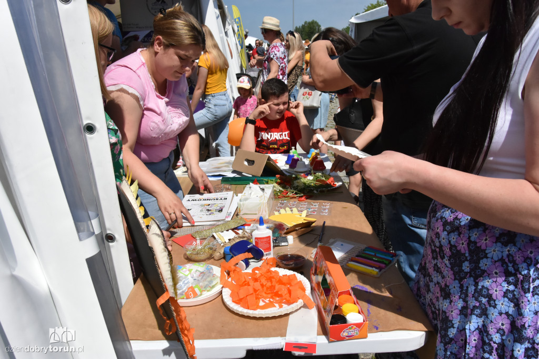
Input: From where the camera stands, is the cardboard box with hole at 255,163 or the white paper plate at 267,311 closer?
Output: the white paper plate
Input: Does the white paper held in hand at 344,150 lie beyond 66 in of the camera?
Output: no
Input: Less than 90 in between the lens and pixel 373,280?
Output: yes
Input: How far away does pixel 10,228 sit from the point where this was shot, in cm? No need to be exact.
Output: 78 cm
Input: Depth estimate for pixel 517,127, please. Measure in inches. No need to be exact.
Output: 32 in
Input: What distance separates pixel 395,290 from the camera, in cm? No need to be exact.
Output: 112 cm
